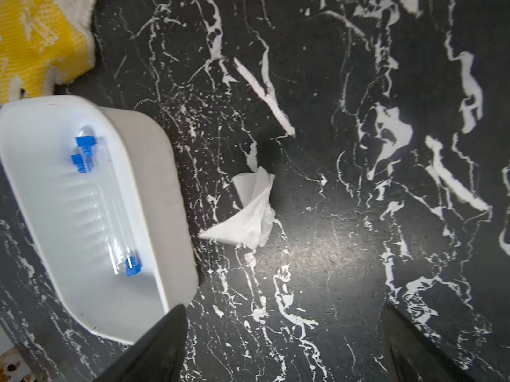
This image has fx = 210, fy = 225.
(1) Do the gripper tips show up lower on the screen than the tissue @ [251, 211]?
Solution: Yes.
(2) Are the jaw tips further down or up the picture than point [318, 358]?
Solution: Up.
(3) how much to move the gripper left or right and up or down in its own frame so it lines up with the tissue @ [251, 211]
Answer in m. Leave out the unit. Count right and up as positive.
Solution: (-0.036, -0.028)
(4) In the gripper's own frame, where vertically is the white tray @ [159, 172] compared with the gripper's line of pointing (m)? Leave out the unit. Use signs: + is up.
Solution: 0.013
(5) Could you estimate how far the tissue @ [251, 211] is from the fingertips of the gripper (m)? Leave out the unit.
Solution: 0.138
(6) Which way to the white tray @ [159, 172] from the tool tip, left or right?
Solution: left
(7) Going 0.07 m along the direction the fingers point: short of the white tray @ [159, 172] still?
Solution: Yes.
